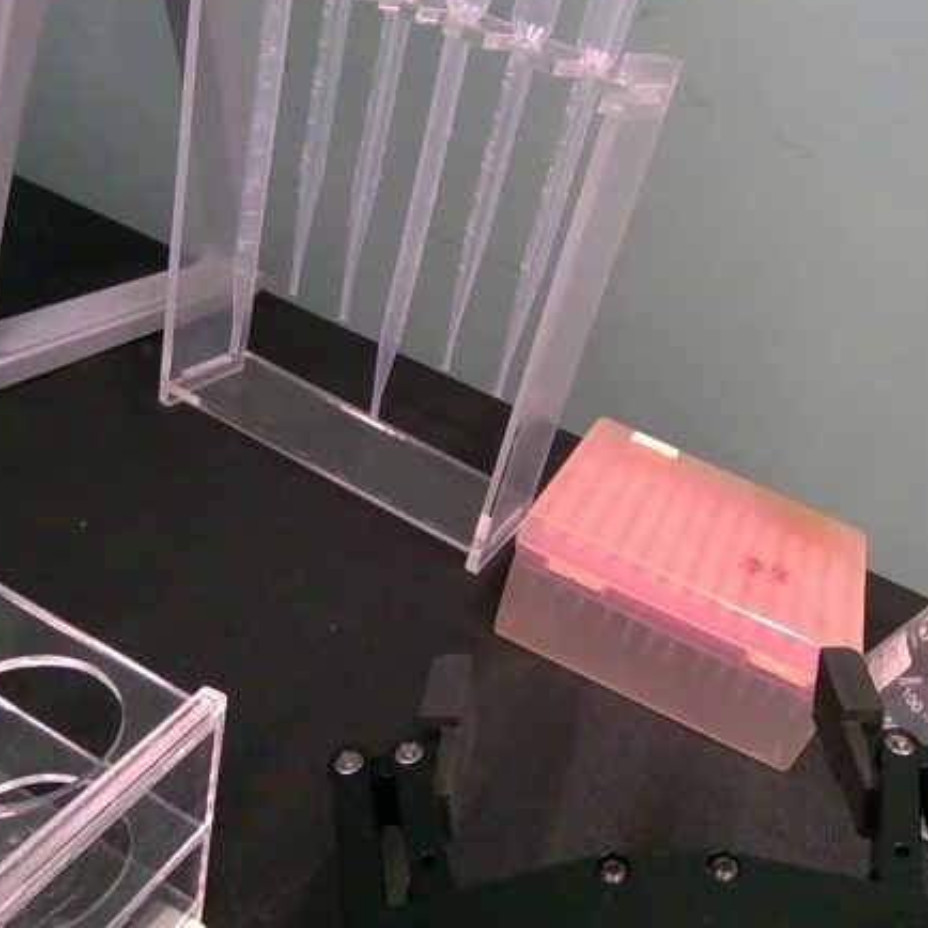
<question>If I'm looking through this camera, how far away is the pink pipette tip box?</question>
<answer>26.2 centimetres.</answer>
